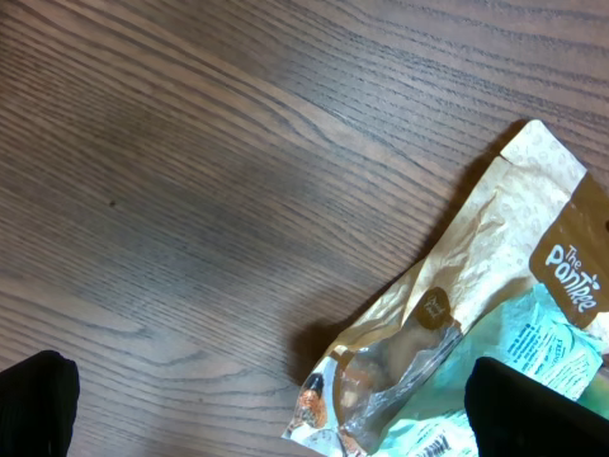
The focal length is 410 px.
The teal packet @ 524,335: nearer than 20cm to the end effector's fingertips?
Yes

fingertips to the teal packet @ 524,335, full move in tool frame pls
Right: 12.6cm / down: 6.2cm / forward: 8.5cm

